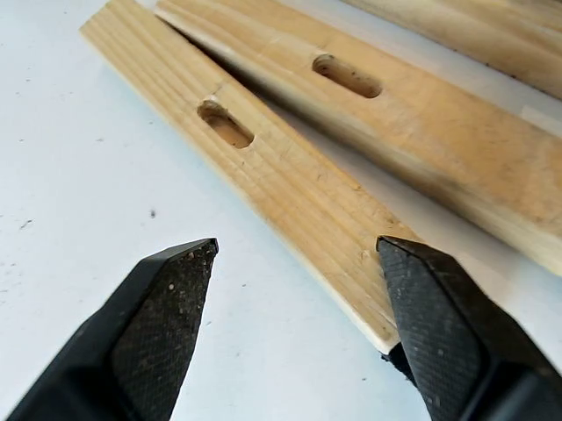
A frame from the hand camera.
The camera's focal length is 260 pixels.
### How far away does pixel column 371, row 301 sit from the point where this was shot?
9.3 cm.

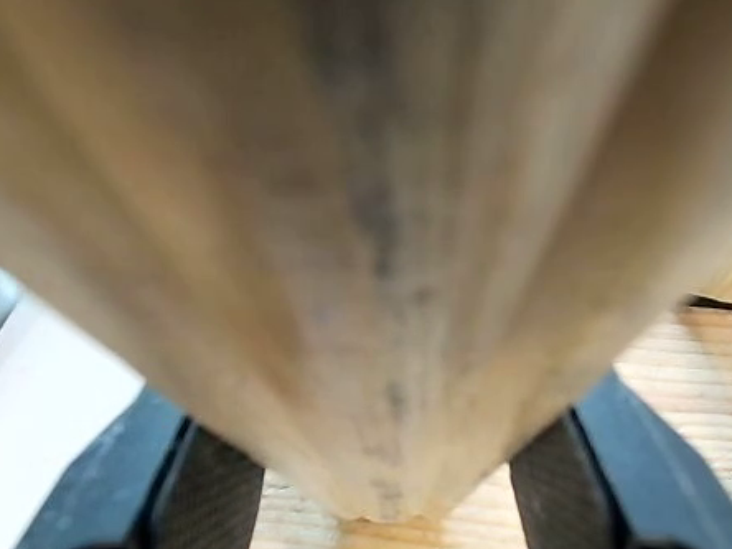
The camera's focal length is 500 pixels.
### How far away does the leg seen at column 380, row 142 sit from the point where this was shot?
3.9 cm.

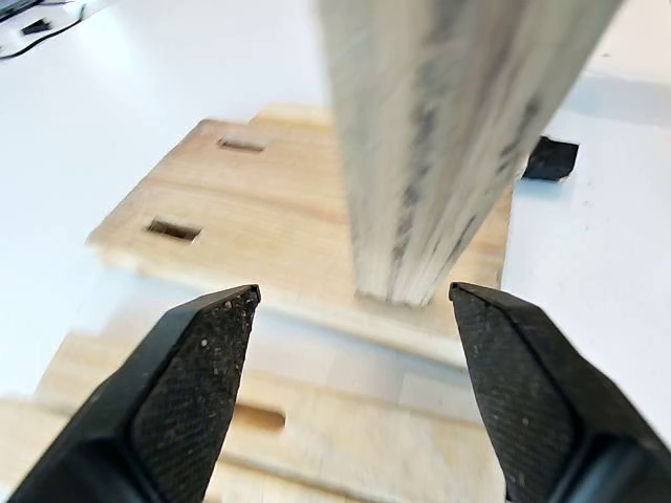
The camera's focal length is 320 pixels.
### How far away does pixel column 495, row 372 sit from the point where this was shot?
7.2 cm.

